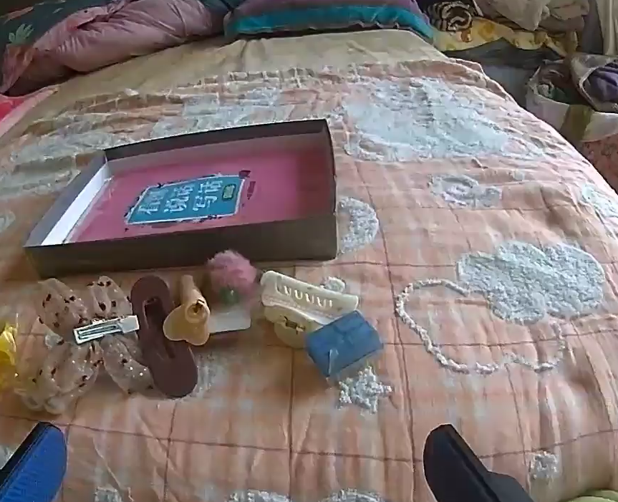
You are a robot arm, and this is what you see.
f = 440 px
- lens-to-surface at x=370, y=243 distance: 0.38 m
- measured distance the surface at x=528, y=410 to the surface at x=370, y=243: 0.19 m
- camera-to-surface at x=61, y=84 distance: 1.28 m
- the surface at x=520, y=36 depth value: 1.49 m
